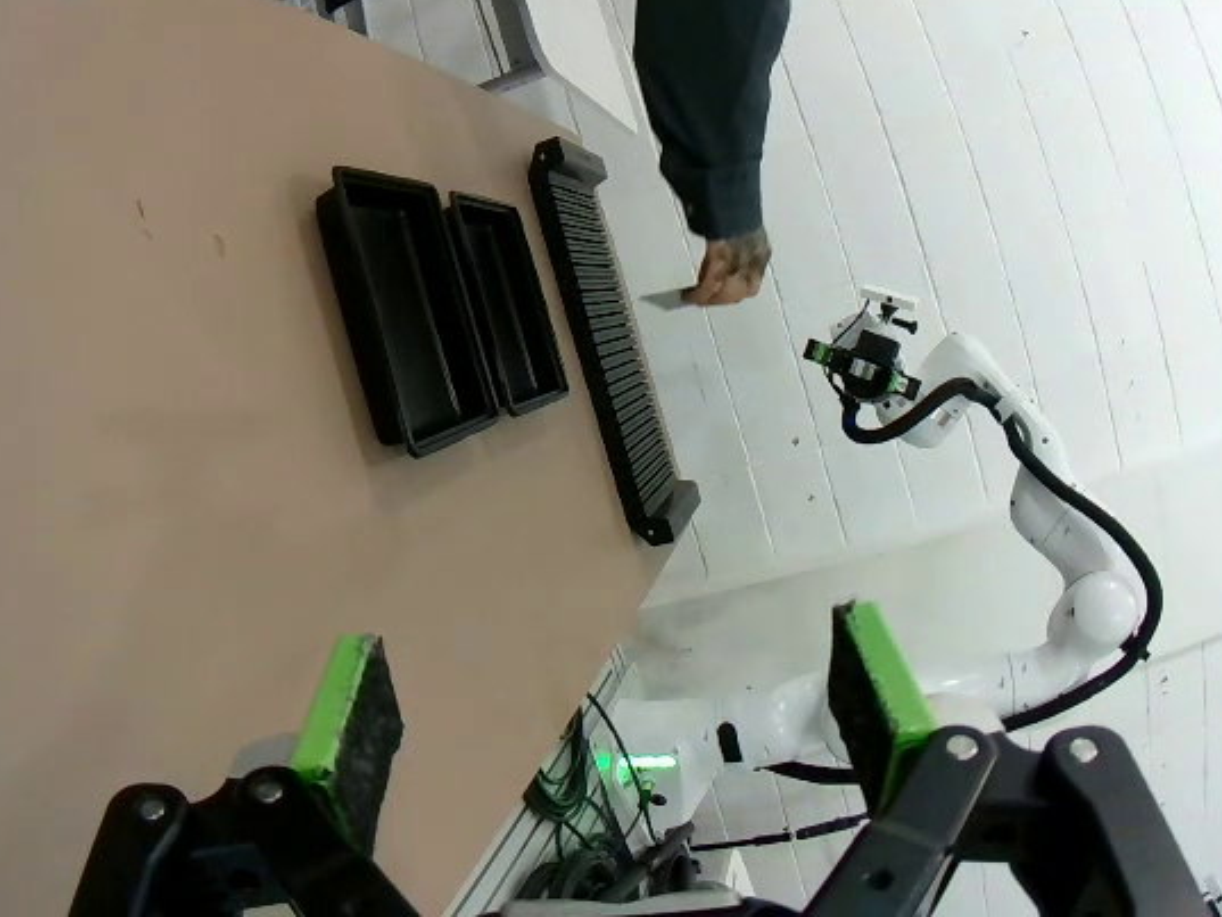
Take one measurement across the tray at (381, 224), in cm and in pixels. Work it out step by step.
Actual span ≈ 18.8 cm
Opposite edges: (366, 171), (444, 447)
Span in the image = √((444 − 366)² + (447 − 171)²) = 287 px
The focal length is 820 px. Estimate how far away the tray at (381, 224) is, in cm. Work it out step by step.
Distance = focal length × actual span / span in the image = 820 × 18.8 / 287 = 53.7 cm
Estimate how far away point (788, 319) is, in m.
2.034
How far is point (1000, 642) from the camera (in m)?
1.909
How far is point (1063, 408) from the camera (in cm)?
188.1
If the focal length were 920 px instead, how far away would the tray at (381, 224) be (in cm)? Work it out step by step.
Distance = focal length × actual span / span in the image = 920 × 18.8 / 287 = 60.3 cm
